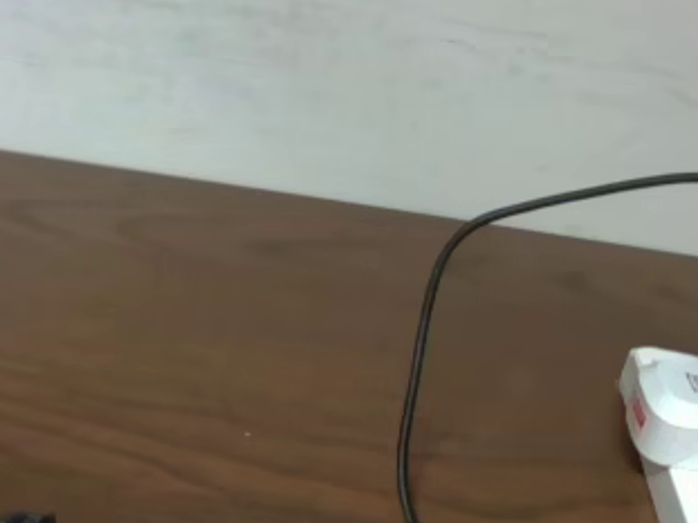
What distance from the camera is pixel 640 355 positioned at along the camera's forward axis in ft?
1.190

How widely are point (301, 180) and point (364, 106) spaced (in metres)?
0.084

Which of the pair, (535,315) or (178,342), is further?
(535,315)

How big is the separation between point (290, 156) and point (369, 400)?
0.292 meters

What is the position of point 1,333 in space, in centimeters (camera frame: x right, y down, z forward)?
(-19.4, 4.1, 41.9)

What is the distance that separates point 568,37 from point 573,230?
0.514ft

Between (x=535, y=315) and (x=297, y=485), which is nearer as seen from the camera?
(x=297, y=485)

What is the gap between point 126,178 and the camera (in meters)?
0.627

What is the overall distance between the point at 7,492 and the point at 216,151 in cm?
37.0

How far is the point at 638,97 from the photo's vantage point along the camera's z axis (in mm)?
556

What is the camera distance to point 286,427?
0.360m

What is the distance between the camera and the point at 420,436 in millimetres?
359

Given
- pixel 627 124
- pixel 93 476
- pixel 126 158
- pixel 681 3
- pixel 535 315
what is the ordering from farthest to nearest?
pixel 126 158, pixel 627 124, pixel 681 3, pixel 535 315, pixel 93 476

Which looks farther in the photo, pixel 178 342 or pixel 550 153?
pixel 550 153

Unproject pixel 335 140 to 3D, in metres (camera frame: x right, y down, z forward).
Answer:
(-0.010, -0.098, 0.607)

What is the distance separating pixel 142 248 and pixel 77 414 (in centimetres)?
17.8

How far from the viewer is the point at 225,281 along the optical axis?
0.487m

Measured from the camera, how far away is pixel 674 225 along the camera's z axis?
59.4cm

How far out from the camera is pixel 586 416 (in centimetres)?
38.0

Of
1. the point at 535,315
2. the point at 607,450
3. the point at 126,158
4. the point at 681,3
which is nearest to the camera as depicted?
the point at 607,450

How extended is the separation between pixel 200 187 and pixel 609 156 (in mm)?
335

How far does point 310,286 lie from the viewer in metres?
0.487

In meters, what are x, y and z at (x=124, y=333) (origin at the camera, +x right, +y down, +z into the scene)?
(-0.128, 0.042, 0.426)
